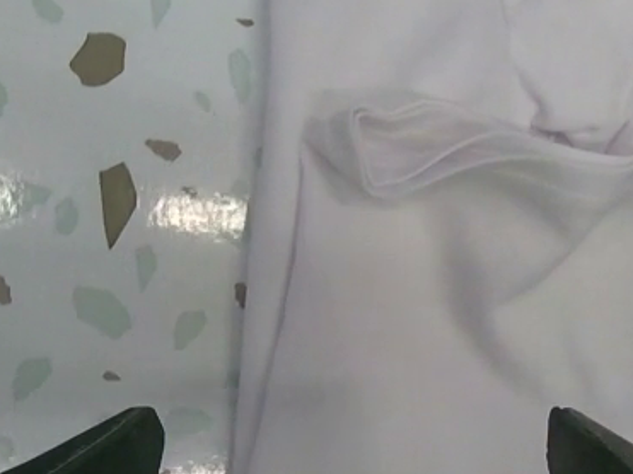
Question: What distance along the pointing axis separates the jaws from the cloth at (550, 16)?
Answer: About 18.6 cm, forward only.

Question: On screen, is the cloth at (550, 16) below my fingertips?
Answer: No.

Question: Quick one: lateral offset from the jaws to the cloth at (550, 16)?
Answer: That's 7.5 cm right.

